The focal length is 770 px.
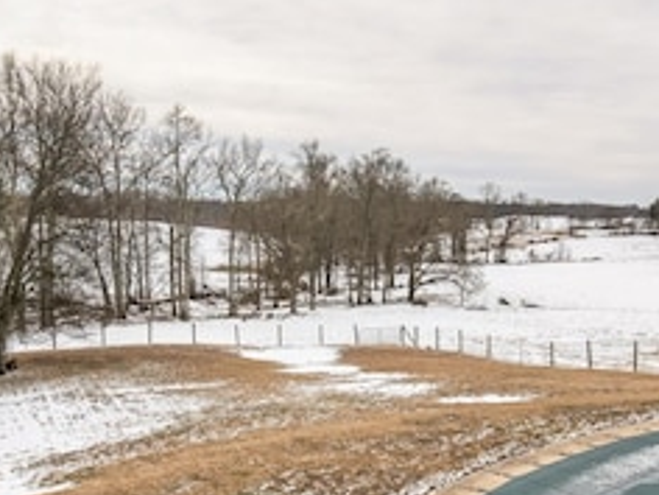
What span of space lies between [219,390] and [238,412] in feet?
10.6

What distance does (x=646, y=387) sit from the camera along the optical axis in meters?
18.2

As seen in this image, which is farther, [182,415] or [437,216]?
[437,216]

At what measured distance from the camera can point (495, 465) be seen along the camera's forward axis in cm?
1023

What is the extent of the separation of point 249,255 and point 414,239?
40.1ft

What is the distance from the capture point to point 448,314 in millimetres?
42527

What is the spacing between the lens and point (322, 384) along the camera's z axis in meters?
20.8

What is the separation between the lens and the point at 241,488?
10.1m

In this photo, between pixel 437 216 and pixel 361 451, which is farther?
pixel 437 216

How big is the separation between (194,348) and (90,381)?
293 inches

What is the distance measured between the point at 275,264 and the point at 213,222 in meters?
29.3

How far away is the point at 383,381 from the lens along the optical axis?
20.8 metres

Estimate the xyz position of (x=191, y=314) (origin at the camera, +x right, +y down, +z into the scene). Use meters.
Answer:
(-7.68, 3.70, 42.30)

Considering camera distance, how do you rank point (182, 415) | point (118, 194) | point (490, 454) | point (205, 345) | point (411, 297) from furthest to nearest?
point (411, 297), point (118, 194), point (205, 345), point (182, 415), point (490, 454)

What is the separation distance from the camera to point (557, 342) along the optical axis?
107 feet

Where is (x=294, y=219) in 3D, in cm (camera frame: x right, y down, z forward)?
(-225, -176, 4817)

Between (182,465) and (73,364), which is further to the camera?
(73,364)

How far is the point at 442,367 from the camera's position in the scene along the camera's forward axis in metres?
23.8

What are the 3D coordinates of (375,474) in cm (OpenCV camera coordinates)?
(59, 297, 1025)

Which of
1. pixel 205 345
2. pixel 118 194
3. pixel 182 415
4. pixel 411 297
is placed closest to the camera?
pixel 182 415

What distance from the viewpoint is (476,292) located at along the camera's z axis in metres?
49.8

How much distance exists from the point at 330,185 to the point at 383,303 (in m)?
9.91

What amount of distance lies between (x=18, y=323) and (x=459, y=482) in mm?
18299
